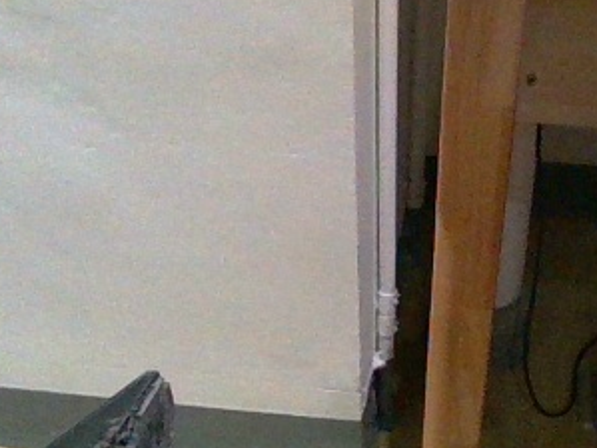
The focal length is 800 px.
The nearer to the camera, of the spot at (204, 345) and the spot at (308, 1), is the spot at (308, 1).
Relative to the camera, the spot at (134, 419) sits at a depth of 0.092 m.
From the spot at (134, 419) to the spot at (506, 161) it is 0.360 m.
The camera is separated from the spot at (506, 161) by 0.423 m.
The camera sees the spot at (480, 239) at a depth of 0.443 m.
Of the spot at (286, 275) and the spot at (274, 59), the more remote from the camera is the spot at (286, 275).
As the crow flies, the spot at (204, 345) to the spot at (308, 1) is 0.412 m.
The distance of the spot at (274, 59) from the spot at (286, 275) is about 0.236 m.
